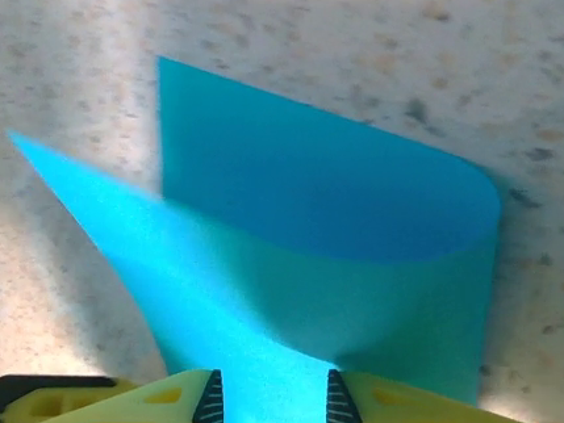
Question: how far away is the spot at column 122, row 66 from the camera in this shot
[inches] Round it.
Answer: 5 in from the camera.

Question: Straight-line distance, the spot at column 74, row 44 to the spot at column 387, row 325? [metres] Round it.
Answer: About 0.12 m apart.

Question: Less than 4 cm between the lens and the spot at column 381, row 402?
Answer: No.

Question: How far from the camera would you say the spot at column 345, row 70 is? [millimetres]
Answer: Close to 90 mm.

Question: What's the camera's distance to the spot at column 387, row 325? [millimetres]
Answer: Somewhere near 103 mm.

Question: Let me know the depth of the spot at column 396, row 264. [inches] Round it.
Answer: Maybe 4 in.

